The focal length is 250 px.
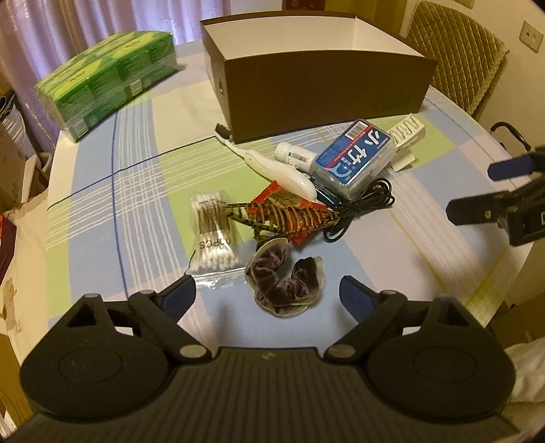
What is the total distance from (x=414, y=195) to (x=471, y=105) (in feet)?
2.480

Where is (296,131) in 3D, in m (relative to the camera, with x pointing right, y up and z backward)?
(0.039, 0.118, -0.336)

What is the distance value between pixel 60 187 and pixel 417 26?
3.975ft

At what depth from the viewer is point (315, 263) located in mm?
196

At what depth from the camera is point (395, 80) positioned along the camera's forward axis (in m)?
0.301

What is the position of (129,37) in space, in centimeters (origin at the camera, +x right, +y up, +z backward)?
(-30.2, 39.3, -38.8)

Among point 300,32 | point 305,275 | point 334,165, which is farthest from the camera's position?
point 300,32

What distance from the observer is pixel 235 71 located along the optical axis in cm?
23.6

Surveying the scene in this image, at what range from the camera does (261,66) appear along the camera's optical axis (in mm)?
240

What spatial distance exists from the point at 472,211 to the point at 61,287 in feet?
1.275

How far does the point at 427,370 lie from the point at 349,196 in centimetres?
21.7

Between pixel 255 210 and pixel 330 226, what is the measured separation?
0.077 meters

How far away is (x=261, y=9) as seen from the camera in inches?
41.16

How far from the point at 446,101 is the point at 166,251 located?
1.961 ft

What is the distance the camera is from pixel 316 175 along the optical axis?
0.887 ft

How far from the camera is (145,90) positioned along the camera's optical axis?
41.6cm

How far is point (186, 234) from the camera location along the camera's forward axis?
25.0 cm

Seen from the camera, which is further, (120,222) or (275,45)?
(275,45)

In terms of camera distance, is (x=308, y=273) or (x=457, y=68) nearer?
(x=308, y=273)

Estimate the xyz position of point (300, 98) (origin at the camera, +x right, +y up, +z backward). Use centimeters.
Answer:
(4.0, 14.9, -29.2)

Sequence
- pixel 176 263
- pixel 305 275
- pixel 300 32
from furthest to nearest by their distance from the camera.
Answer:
pixel 300 32
pixel 176 263
pixel 305 275

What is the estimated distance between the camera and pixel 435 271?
220 mm

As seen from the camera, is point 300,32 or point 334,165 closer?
point 334,165
